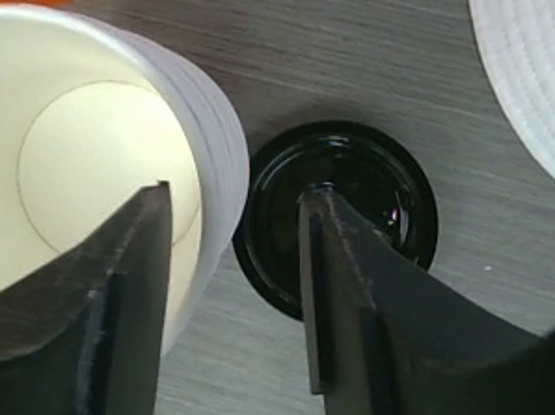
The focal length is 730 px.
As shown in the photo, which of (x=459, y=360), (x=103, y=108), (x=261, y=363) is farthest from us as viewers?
(x=261, y=363)

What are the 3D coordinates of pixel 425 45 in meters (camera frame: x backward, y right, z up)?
(-0.333, 0.068, 0.075)

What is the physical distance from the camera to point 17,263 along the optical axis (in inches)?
8.51

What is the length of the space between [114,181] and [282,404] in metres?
0.171

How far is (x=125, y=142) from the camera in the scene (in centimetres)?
22.3

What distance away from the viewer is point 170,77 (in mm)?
157

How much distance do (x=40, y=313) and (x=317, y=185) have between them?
0.818 feet

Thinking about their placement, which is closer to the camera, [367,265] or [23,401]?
[23,401]

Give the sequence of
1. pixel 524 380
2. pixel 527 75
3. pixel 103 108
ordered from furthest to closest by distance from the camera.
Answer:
pixel 527 75 → pixel 103 108 → pixel 524 380

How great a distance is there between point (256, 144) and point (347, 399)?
9.96 inches

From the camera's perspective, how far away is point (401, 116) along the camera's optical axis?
337 mm

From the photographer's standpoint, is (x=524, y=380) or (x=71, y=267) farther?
(x=71, y=267)

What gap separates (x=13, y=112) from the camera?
20.8 cm

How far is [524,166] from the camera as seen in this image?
1.104 ft

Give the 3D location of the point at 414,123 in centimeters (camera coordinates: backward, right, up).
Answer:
(-33.7, 6.3, 3.9)

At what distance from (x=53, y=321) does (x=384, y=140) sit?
9.89 inches

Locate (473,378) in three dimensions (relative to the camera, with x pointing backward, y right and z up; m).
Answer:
(-0.046, 0.012, -0.010)

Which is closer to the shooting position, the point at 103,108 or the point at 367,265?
the point at 367,265

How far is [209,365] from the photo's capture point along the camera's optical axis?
35.4 centimetres

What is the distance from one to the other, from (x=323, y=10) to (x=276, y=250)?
4.44 inches

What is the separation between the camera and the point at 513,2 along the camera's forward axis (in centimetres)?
31.9

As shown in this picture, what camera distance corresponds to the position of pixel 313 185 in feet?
1.077

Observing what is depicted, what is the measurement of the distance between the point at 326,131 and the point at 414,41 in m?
0.061
